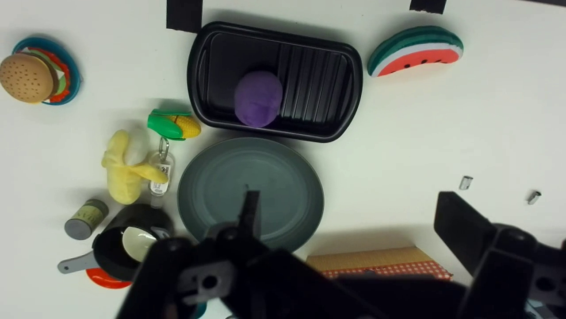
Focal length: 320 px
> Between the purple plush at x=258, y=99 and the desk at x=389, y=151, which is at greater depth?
desk
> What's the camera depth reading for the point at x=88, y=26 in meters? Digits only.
0.467
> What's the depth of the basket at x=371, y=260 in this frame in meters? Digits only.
0.604
